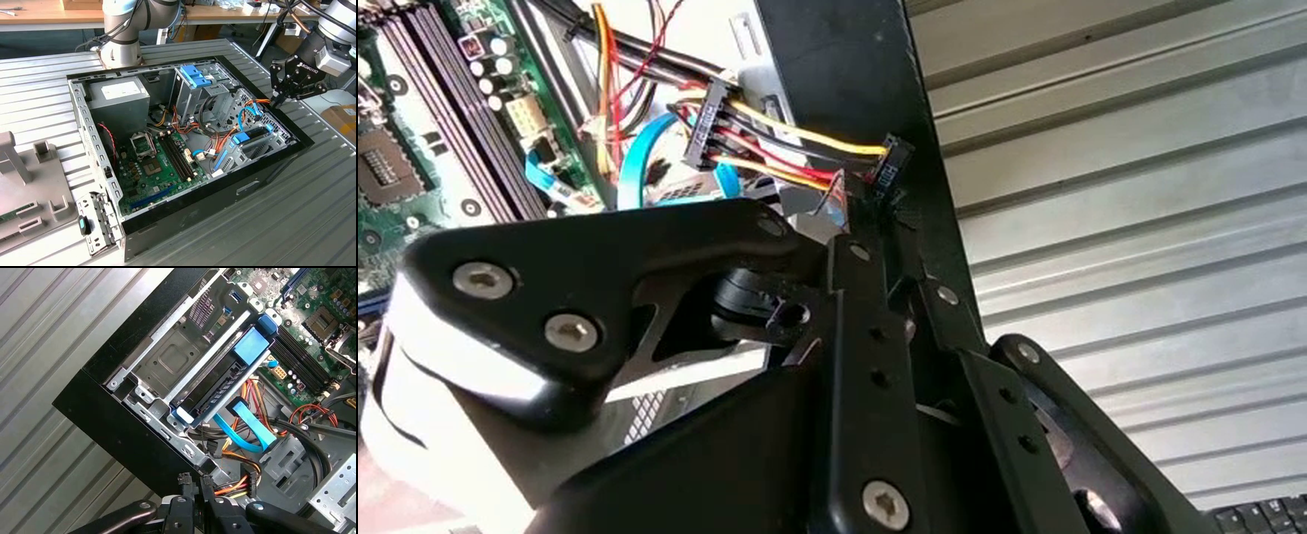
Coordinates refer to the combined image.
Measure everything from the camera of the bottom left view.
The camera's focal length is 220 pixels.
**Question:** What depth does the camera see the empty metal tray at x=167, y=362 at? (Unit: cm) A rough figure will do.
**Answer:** 34 cm

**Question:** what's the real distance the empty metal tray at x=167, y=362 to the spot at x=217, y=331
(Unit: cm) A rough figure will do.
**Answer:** 9 cm

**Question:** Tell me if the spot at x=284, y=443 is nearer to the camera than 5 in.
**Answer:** no

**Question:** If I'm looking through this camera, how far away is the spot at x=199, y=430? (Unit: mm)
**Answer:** 277 mm

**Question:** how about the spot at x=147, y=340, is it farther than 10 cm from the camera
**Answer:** yes

